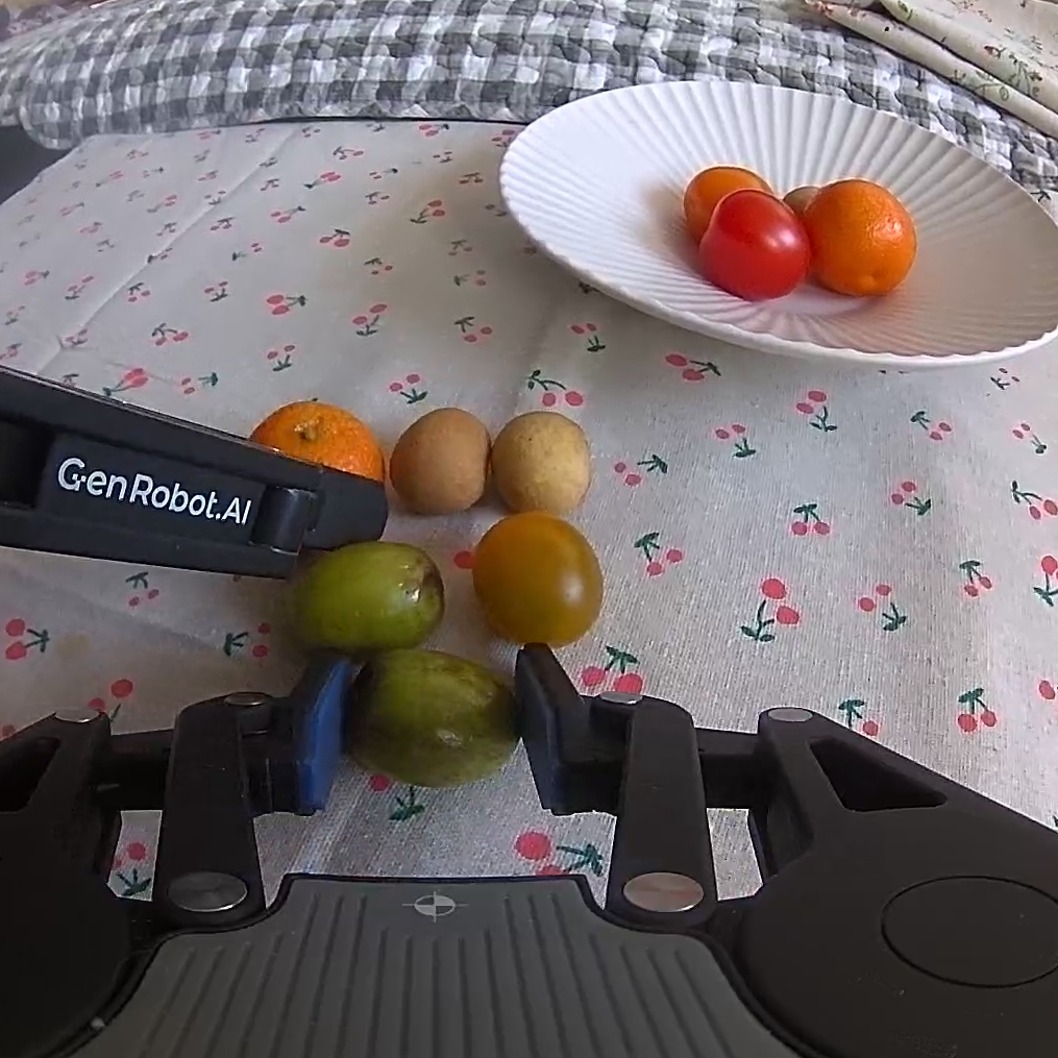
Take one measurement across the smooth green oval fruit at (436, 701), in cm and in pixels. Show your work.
True span ≈ 2.4 cm
Edges: (425, 787), (443, 651)
Span in pixels = sqrt((443 - 425)^2 + (787 - 651)^2) = 137 px
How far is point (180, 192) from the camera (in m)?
0.390
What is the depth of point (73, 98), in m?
0.491
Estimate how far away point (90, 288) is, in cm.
32.8
